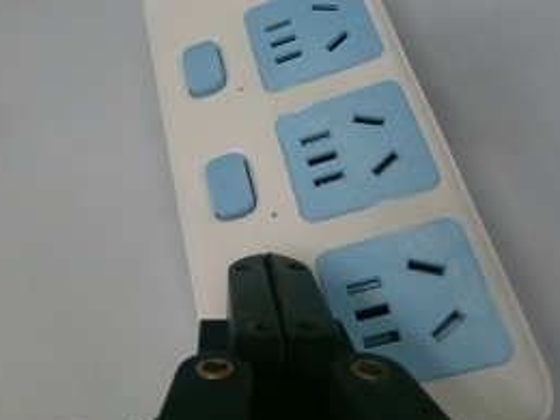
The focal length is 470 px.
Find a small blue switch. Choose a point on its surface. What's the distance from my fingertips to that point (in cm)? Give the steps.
Where the fingertips would meet: at (253, 285), depth ≈ 11.2 cm
Small blue switch: at (229, 186), depth ≈ 12.5 cm
Ahead = object depth − fingertip depth = 12.5 − 11.2 = 1.3 cm
Right of the fingertips ≈ -0.5 cm
Down from the fingertips ≈ -2.6 cm
Straight-line distance = √(ahead² + right² + down²) = √(1.3² + (-0.5)² + (-2.6)²) = 2.9 cm
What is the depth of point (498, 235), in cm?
13.2
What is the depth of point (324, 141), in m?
0.12
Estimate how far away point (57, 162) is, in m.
0.18
